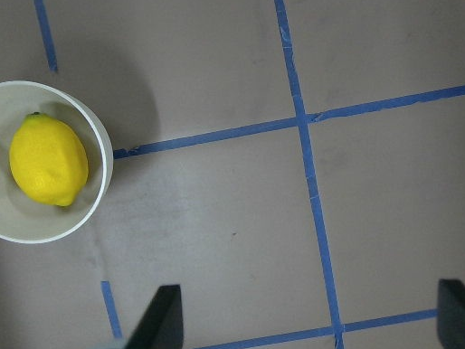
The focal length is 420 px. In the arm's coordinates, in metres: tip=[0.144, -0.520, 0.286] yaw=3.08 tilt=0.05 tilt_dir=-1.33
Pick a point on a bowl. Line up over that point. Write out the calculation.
Bowl: pixel (15, 217)
Where the gripper would land: (292, 178)
Gap right in the image ≈ -0.271 m
Gap up in the image ≈ -0.027 m
Image right, in the arm's axes = (cos(yaw), sin(yaw)) = (cos(3.08), sin(3.08)) = (-0.998, 0.062)
Image up, in the arm's axes = (-sin(yaw), cos(yaw)) = (-0.062, -0.998)
Move = gap right × image right + gap up × image up = -0.271 × (-0.998, 0.062) + (-0.027) × (-0.062, -0.998) = (0.272, 0.010) m
Goal = tip + move = (0.144, -0.520) + (0.272, 0.010) = (0.416, -0.510) m
Distance to move = √(0.272² + 0.010²) = 0.272 m
Lined up to begin with (within 0.02 m)? 0.272 ≥ 0.02, so no
